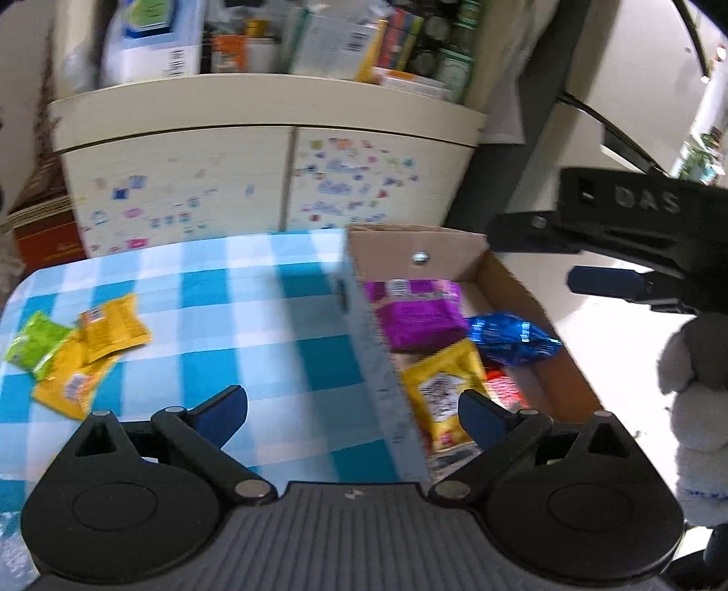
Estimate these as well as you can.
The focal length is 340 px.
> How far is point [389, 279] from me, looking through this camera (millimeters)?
372 mm or so.
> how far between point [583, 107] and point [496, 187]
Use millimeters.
approx 209 mm
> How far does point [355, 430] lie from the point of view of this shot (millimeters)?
Its depth is about 264 mm.
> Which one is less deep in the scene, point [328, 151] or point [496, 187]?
The nearer one is point [328, 151].
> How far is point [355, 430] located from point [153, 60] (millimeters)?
Straight line: 404 mm.
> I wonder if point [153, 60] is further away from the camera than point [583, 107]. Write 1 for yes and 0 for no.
0
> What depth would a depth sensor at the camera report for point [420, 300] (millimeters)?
The depth is 320 mm.
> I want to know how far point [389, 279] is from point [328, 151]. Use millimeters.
roughly 167 mm
